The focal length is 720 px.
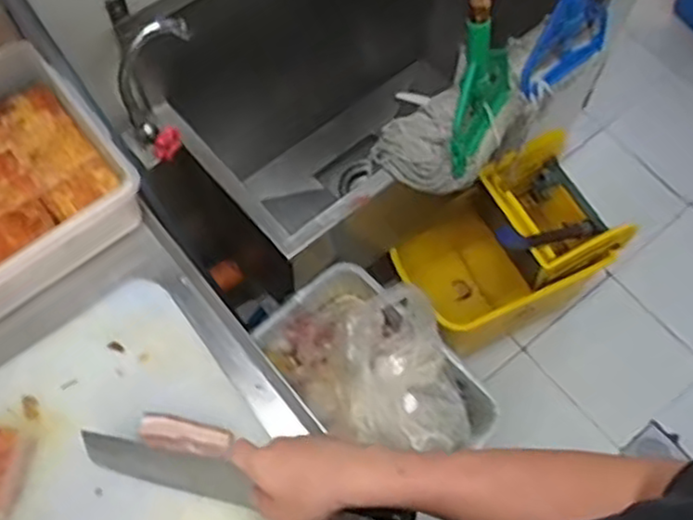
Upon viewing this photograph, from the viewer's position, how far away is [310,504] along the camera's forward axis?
1.964 feet

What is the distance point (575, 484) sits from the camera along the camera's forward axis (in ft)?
1.679

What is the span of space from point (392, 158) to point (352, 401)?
35.9 cm

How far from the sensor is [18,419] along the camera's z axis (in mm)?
744

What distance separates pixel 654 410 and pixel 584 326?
0.231 metres

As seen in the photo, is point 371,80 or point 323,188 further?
point 371,80

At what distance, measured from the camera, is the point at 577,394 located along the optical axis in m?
1.634

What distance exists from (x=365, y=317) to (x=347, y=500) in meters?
0.511

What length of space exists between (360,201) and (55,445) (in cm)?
52.0

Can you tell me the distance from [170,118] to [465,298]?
2.635ft

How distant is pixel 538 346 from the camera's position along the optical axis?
1664 mm

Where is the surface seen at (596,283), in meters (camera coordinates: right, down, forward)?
(0.580, 0.055, 1.696)

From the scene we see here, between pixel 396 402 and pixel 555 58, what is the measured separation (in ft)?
1.948

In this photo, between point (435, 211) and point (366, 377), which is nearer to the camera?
point (366, 377)

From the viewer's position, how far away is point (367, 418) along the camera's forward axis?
1.042 m

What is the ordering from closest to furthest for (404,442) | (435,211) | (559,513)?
(559,513), (404,442), (435,211)

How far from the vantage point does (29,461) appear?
2.369 ft

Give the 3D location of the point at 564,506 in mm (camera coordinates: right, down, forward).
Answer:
(153, 173, 513)

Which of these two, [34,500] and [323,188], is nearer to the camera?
[34,500]

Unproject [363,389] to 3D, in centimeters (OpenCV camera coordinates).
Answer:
(2.4, 18.9, 105.7)

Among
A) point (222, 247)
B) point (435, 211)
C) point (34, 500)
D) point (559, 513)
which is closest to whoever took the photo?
point (559, 513)

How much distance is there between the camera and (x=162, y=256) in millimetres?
836

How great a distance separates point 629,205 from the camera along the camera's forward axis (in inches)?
73.21
